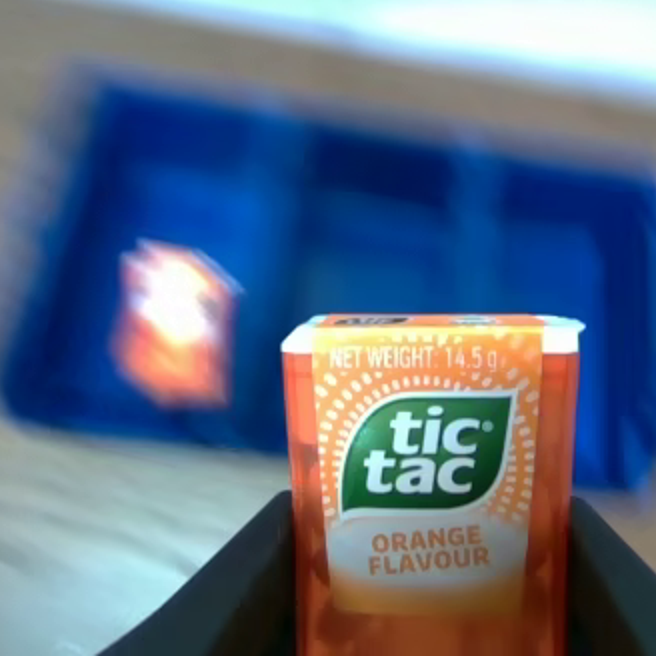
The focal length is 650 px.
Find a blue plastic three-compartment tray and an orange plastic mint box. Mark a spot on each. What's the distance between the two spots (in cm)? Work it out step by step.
Blue plastic three-compartment tray: at (363, 213), depth ≈ 38.0 cm
Orange plastic mint box: at (429, 397), depth ≈ 7.8 cm
Difference in the image plane ≈ 7.0 cm
Depth difference = 38.0 - 7.8 = 30.2 cm
Distance = √(difference in the image plane² + depth difference²) = √(7.0² + 30.2²) = 31.0 cm
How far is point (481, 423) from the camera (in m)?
0.079
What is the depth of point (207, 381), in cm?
31.8
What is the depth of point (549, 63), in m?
0.460
